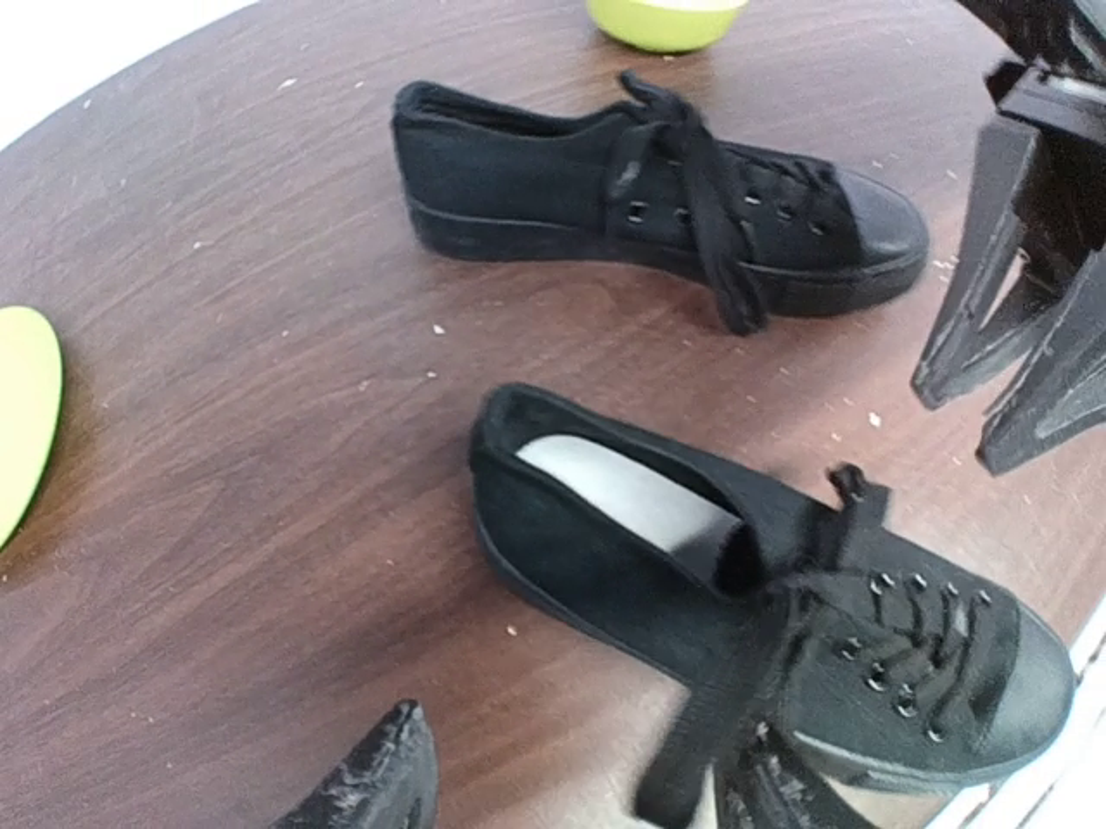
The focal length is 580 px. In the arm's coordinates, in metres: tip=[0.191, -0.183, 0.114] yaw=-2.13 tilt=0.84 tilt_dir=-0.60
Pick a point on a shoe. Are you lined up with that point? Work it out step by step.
Shoe: at (628, 182)
Spot straight below the gripper: (557, 703)
Error right in the image ≈ 0.022 m
Error up in the image ≈ 0.176 m
Image right, in the arm's axes = (cos(yaw), sin(yaw)) = (cos(-2.13), sin(-2.13)) = (-0.531, -0.848)
Image up, in the arm's axes = (-sin(yaw), cos(yaw)) = (0.848, -0.531)
Move = error right * image right + error up * image up = 0.022 * (-0.531, -0.848) + 0.176 * (0.848, -0.531) = (0.138, -0.112) m
Target = tip + move = (0.191, -0.183) + (0.138, -0.112) = (0.329, -0.295) m
Length of the move = sqrt(0.138^2 + (-0.112)^2) = 0.178 m
Lined up (within 0.02 m)? 0.178 >= 0.02, so no
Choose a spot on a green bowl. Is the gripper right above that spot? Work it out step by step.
Green bowl: at (647, 25)
Spot straight below the gripper: (557, 703)
Error right in the image ≈ 0.046 m
Error up in the image ≈ 0.351 m
Image right, in the arm's axes = (cos(yaw), sin(yaw)) = (cos(-2.13), sin(-2.13)) = (-0.531, -0.848)
Image up, in the arm's axes = (-sin(yaw), cos(yaw)) = (0.848, -0.531)
Move = error right * image right + error up * image up = 0.046 * (-0.531, -0.848) + 0.351 * (0.848, -0.531) = (0.273, -0.225) m
Target = tip + move = (0.191, -0.183) + (0.273, -0.225) = (0.464, -0.408) m
Length of the move = sqrt(0.273^2 + (-0.225)^2) = 0.354 m
Lined up (within 0.02 m)? 0.354 >= 0.02, so no
